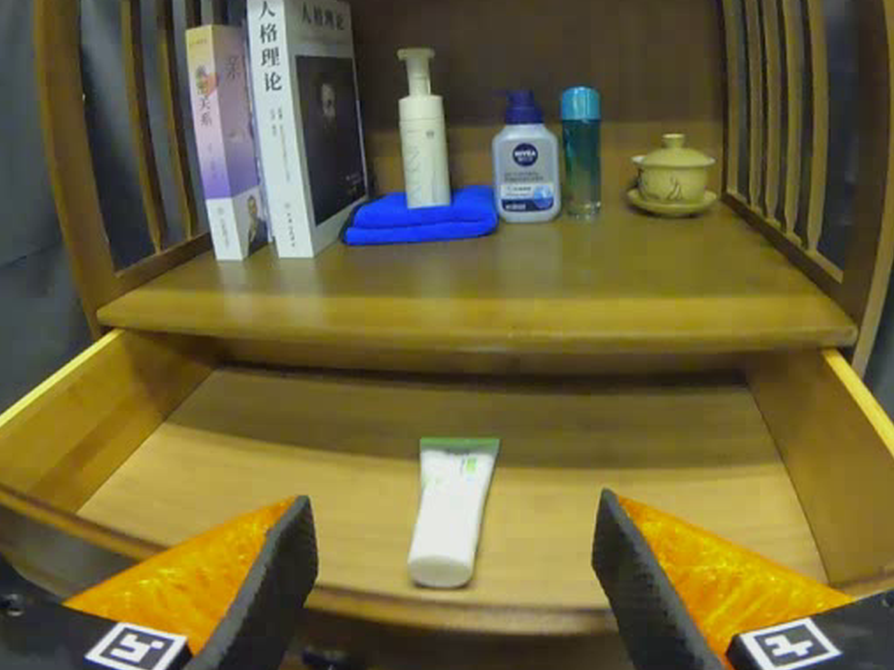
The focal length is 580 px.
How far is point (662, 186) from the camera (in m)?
0.505
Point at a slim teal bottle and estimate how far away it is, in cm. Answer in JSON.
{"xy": [579, 103], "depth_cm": 49.6}
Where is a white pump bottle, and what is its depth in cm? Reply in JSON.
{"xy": [422, 108], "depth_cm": 52.0}
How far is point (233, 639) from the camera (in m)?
0.073
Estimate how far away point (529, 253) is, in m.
0.445
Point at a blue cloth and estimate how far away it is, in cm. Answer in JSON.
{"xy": [390, 223], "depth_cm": 49.3}
